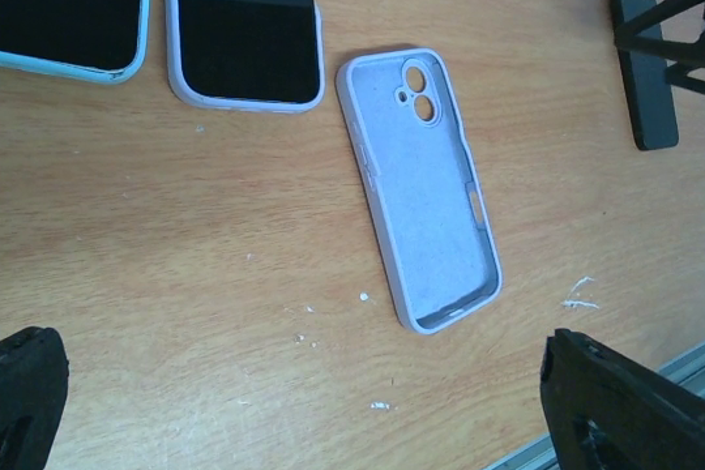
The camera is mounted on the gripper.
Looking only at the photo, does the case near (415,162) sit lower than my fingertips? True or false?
False.
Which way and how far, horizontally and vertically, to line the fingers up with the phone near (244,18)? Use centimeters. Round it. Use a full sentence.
The planar move that aligns the end effector with the phone near (244,18) is 3 centimeters to the left and 4 centimeters up.
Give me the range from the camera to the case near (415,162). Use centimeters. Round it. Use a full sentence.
From the viewpoint of this photo, the case near (415,162) is 29 centimeters away.
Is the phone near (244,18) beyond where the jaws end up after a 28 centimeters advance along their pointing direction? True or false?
false
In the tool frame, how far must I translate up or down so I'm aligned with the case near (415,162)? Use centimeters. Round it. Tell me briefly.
Move 5 centimeters down.
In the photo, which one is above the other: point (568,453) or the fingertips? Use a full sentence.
In the photo, the fingertips are above point (568,453).
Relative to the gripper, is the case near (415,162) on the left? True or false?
false
